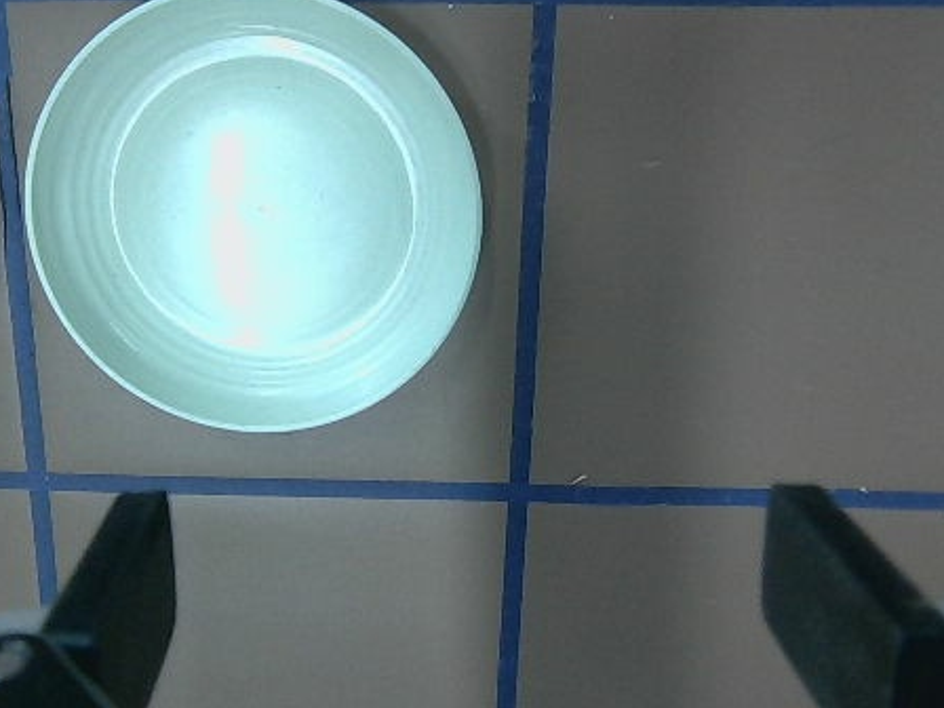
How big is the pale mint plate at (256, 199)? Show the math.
Real size ≈ 19.5 cm
Edge pixels: (41, 122), (466, 291)
Size in pixels = √((466 - 41)² + (291 - 122)²) = 457 px
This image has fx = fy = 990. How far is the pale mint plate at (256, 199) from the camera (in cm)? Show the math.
Distance from the camera = focal length × real size / size in pixels = 990 × 19.5 / 457 = 42.2 cm
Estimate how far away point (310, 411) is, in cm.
45.0
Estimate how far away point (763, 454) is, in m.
0.47
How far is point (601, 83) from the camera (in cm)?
42.7
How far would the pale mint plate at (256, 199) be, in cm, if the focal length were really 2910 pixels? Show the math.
Distance from the camera = focal length × real size / size in pixels = 2910 × 19.5 / 457 = 124.2 cm
